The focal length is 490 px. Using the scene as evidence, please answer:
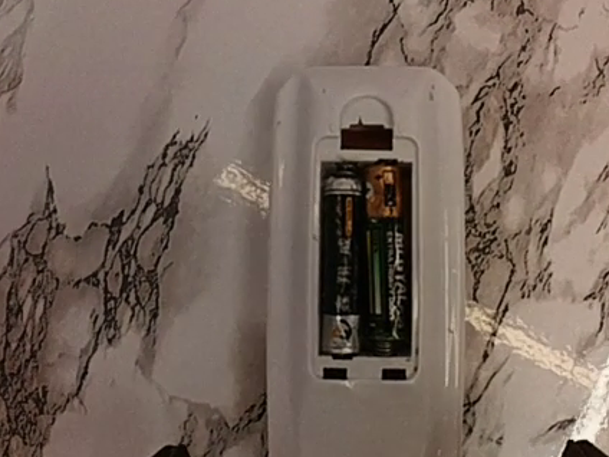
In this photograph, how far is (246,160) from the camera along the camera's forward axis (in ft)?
0.454

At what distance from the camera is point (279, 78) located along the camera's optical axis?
0.140 meters

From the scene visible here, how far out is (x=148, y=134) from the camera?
0.144 metres

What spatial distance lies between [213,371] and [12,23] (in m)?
0.153

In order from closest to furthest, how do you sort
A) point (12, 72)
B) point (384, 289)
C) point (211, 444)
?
point (384, 289) < point (211, 444) < point (12, 72)

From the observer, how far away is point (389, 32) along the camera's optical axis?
0.450ft

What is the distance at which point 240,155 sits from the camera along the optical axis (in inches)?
5.46

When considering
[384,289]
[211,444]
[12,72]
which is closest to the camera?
[384,289]

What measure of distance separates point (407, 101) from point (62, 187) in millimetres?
111

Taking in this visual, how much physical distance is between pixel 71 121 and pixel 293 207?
3.48 inches

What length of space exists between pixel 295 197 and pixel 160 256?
0.160ft

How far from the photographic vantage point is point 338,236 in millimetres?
113

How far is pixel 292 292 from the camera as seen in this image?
11.2 centimetres

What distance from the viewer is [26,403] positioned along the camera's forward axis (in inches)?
5.53

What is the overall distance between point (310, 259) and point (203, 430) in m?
0.064

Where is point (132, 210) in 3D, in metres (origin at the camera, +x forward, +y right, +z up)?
(0.142, -0.052, 0.005)

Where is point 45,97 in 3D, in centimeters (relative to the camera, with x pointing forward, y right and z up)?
(15.1, -9.3, 4.5)

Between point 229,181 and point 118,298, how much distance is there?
49 millimetres

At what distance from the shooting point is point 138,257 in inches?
5.50

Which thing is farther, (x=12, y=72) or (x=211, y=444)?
(x=12, y=72)

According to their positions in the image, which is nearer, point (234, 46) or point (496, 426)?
point (496, 426)

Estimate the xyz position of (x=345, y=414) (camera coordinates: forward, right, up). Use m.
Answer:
(0.106, 0.009, -0.043)

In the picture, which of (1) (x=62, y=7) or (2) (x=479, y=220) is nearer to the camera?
(2) (x=479, y=220)
